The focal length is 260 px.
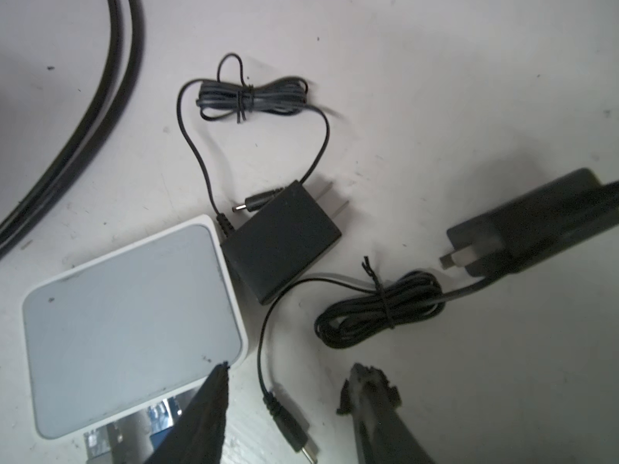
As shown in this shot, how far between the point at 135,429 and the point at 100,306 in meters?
0.064

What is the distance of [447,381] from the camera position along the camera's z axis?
133 mm

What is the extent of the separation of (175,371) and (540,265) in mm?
186

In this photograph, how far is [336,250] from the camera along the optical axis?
0.146m

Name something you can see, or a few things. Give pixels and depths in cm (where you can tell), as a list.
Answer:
- switch [132, 321]: 11.7 cm
- adapter [529, 233]: 11.3 cm
- cord [260, 341]
- plug [291, 425]: 12.4 cm
- tied coil [382, 313]: 12.8 cm
- blue connector [160, 414]: 11.7 cm

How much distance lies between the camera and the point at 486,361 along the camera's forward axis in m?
0.135

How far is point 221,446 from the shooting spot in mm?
84

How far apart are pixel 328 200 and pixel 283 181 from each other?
2.8 cm

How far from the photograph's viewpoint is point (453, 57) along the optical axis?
169 millimetres

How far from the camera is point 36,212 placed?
146 mm

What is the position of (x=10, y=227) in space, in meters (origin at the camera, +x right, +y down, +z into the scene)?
(-0.181, -0.003, 0.143)

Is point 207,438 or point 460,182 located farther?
point 460,182

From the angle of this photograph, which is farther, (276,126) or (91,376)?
(276,126)

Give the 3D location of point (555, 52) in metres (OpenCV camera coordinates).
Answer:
(0.148, -0.102, 0.169)

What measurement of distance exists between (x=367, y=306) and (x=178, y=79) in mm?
178

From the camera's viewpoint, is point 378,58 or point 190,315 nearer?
point 190,315

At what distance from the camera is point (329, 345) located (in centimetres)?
12.9

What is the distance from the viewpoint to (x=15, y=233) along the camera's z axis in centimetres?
14.4
